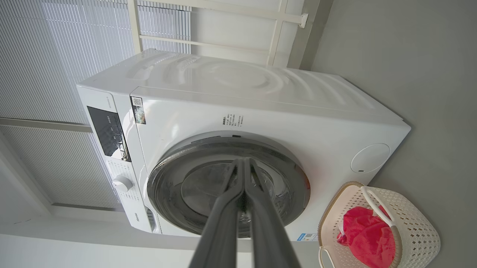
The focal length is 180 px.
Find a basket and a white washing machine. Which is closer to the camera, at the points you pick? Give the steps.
Basket: pixel (416, 236), depth ≈ 30.0 cm
White washing machine: pixel (188, 112), depth ≈ 40.5 cm
Compare the depths: 30.0 < 40.5
Answer: basket
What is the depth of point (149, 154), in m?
0.447
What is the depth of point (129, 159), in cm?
45.8
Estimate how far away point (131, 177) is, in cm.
48.4
